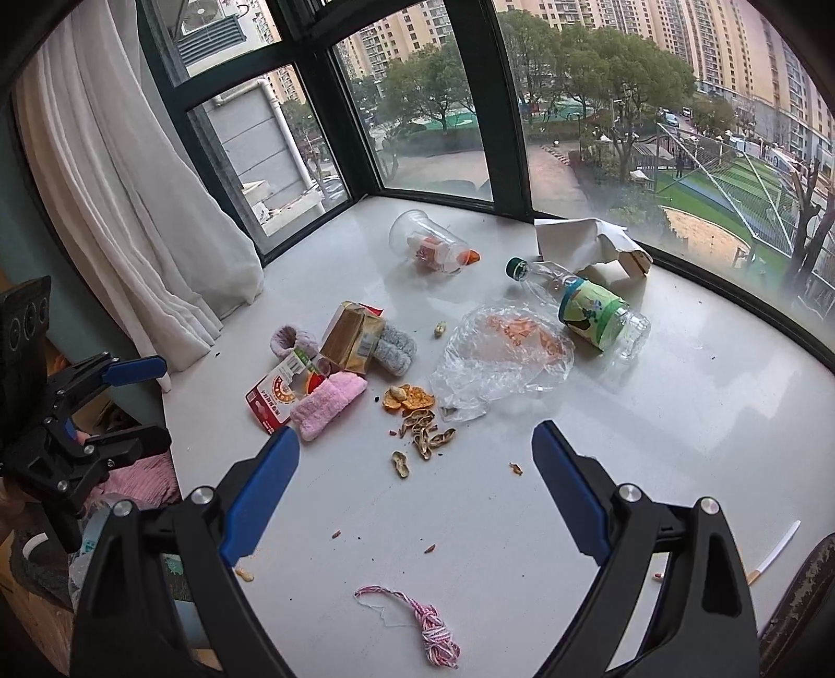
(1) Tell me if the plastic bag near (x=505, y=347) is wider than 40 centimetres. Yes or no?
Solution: no
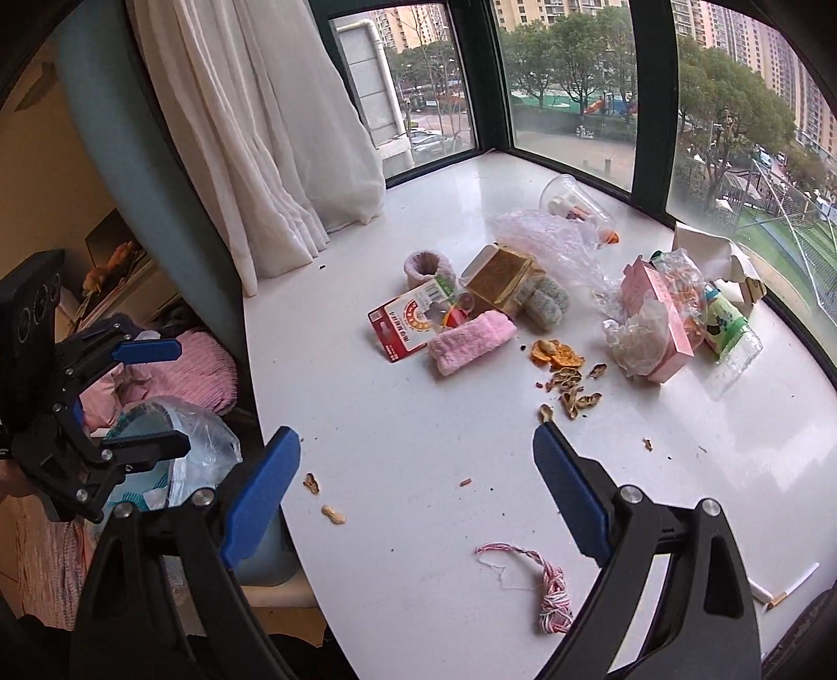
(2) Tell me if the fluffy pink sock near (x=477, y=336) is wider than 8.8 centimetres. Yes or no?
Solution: no
